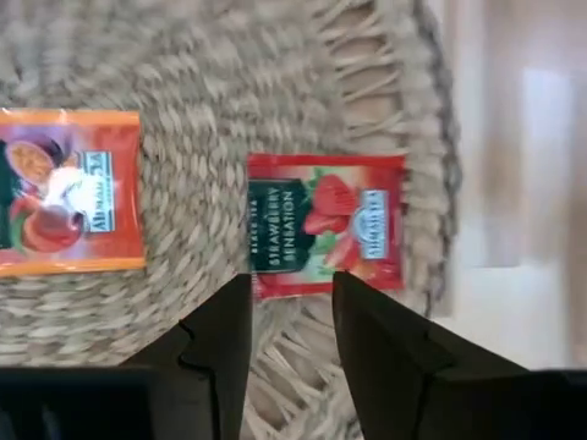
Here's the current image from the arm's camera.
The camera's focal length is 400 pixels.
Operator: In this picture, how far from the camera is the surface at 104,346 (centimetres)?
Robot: Roughly 16.2cm.
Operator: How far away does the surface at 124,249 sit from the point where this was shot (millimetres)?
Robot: Roughly 159mm.
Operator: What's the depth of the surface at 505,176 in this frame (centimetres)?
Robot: Roughly 22.3cm.
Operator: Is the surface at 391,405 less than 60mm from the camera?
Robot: No.
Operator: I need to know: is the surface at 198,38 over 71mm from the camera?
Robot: Yes.
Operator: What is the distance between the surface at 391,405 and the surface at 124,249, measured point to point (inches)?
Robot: Roughly 4.9in.
